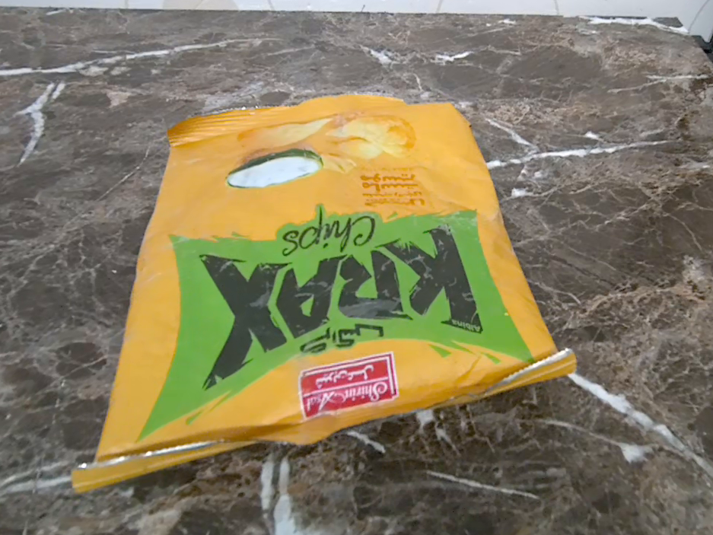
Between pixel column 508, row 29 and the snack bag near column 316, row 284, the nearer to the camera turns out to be the snack bag near column 316, row 284.
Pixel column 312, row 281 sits 8.3 in from the camera.
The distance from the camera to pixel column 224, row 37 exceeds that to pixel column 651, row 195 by 5.3 in.
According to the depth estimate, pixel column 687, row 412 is 6.9 in from the camera.
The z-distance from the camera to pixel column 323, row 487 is 7.1 in.
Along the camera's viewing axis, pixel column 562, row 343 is 7.9 in out.
